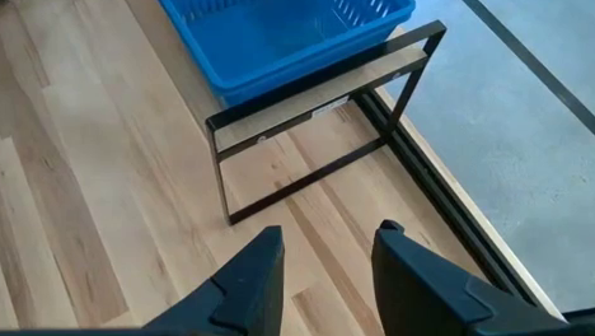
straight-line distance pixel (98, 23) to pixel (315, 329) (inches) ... 18
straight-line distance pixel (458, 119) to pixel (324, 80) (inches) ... 55
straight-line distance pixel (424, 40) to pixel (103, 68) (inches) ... 15
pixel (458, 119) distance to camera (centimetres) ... 156
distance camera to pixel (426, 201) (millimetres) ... 458
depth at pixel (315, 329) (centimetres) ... 39
